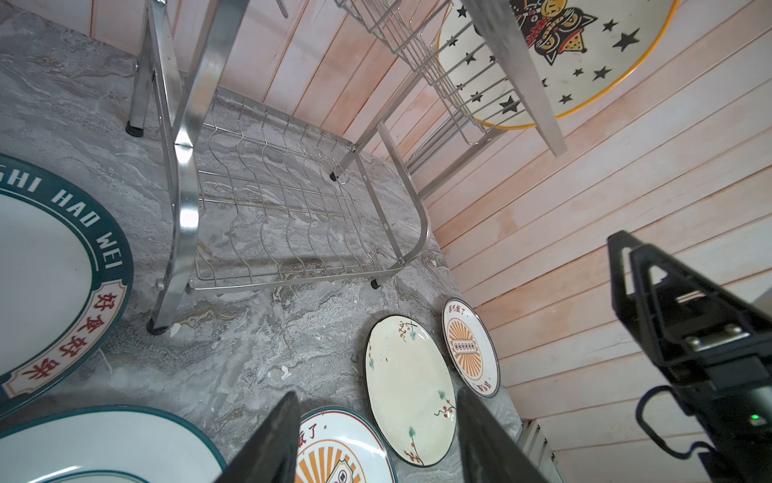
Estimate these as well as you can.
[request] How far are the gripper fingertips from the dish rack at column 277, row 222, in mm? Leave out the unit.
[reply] 346
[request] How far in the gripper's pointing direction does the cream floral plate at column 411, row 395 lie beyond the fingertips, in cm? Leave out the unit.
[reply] 21.1
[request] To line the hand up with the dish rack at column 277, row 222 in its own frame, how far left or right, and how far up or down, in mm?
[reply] left by 149, down by 61
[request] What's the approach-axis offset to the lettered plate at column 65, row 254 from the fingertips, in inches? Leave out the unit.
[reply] 5.4
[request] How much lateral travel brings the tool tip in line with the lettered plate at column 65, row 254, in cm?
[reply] left by 26.4
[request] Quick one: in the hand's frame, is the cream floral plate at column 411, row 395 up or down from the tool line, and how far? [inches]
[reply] down by 11.3
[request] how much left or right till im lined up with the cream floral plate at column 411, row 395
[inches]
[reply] right by 1.9
